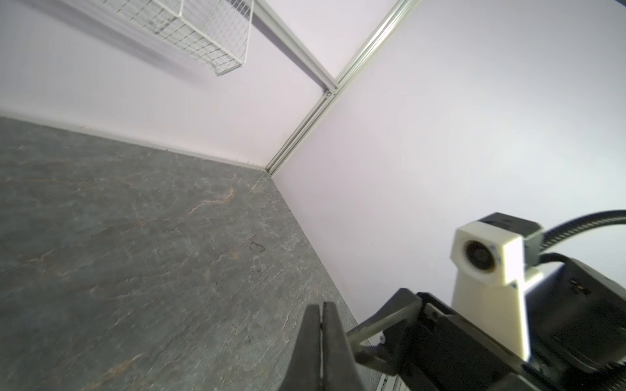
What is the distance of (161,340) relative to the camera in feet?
1.012

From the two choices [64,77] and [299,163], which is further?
[299,163]

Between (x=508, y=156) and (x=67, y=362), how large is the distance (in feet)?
2.837

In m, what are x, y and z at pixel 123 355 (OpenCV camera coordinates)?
(-0.241, 0.189, 0.272)

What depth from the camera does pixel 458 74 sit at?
621 mm

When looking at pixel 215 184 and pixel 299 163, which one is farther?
pixel 299 163

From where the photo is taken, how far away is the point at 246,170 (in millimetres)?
766

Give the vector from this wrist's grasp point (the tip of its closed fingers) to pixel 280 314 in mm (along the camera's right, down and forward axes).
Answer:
(-79, 196, 381)

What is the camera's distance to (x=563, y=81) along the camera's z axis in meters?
0.517

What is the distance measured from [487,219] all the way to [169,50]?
59.4cm

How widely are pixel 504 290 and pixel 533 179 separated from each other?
1.871 feet

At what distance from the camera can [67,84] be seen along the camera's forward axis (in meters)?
0.392

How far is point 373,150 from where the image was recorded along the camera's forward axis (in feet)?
2.383

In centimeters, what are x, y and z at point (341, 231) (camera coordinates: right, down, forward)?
(8.6, 12.6, 76.0)

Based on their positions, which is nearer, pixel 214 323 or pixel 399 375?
pixel 399 375

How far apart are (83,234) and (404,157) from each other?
727mm

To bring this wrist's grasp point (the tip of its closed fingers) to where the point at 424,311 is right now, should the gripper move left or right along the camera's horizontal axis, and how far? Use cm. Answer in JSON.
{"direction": "right", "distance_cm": 9.4}

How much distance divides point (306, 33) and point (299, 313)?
26.09 inches

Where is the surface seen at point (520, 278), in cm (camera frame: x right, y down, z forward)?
(12.7, 5.0, 13.6)

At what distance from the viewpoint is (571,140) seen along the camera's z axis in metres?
0.506

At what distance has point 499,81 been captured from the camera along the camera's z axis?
1.886 ft

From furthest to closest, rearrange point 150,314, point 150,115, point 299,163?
point 299,163, point 150,115, point 150,314

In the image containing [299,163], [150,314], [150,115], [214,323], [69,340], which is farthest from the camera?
[299,163]

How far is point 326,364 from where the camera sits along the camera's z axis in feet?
0.208

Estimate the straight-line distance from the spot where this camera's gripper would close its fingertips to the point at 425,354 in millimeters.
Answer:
144

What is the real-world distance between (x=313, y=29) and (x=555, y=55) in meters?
0.591

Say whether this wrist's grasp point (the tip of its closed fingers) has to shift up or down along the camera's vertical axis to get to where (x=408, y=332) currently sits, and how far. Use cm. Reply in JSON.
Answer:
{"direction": "down", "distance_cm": 5.7}
